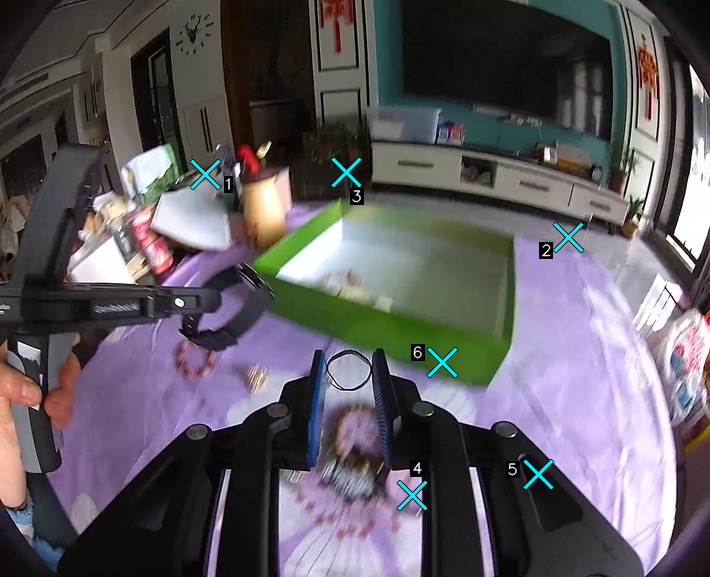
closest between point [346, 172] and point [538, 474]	Point [538, 474].
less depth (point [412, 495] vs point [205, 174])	Point [412, 495].
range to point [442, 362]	235 millimetres.
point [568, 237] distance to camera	1348 millimetres.
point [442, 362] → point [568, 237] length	1787 millimetres.
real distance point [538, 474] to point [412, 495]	165 millimetres.
